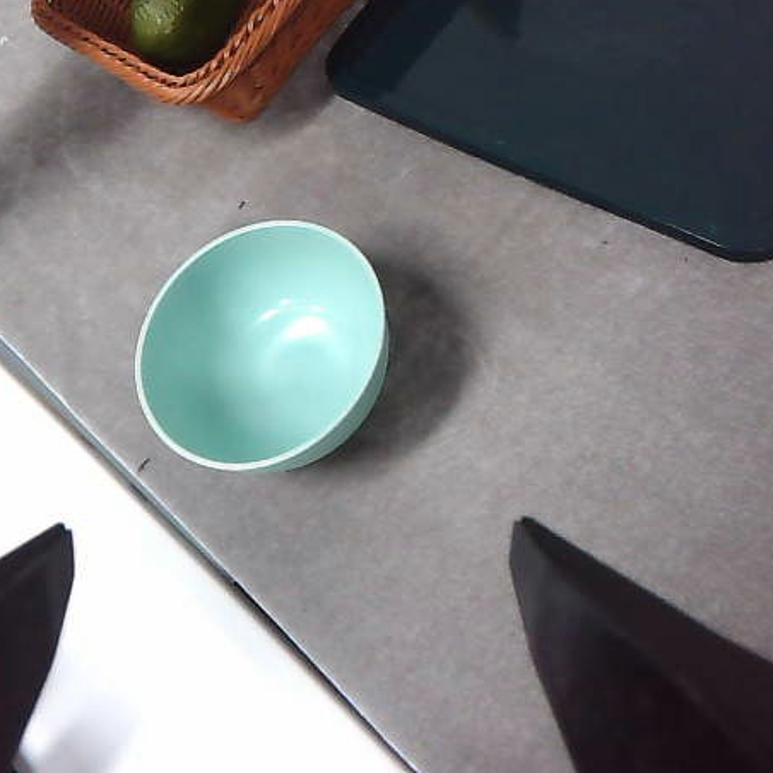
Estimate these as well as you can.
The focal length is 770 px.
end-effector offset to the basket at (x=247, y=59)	Left by 24 mm, up by 73 mm and forward by 325 mm
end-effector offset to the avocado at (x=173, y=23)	Left by 70 mm, up by 92 mm and forward by 394 mm
